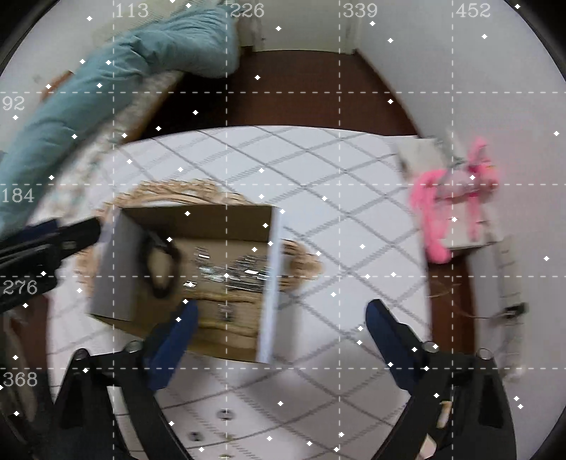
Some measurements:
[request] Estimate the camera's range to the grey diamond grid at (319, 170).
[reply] 27.3 cm.
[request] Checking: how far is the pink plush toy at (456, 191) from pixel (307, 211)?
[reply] 56.7 cm.
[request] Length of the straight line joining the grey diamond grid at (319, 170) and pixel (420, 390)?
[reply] 26.6 cm.
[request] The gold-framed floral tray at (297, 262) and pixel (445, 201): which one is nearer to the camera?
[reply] The gold-framed floral tray at (297, 262).
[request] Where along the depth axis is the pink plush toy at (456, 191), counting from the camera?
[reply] 49.0 cm.
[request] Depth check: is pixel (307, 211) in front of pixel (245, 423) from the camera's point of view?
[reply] No.
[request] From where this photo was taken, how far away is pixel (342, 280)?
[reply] 21.6 cm.
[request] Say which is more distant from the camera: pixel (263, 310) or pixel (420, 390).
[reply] Pixel (263, 310).
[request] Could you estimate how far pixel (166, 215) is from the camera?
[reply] 19.3 cm.
